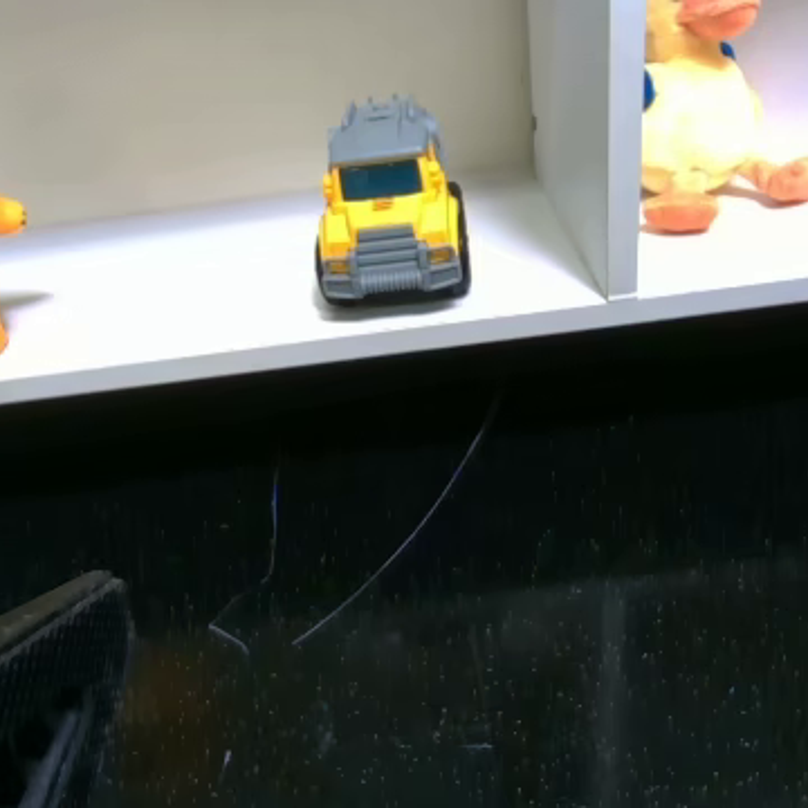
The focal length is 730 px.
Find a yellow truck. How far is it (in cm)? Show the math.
Location: (391, 250)
Edges: (382, 105), (394, 297)
Span in the image = √((394 − 382)² + (297 − 105)²) = 192 px
Physical span ≈ 8.1 cm
Depth = focal length × physical span ÷ span in the image = 730 × 8.1 ÷ 192 = 30.8 cm
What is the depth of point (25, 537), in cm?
36.3
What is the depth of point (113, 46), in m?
0.410
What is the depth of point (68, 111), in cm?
42.8
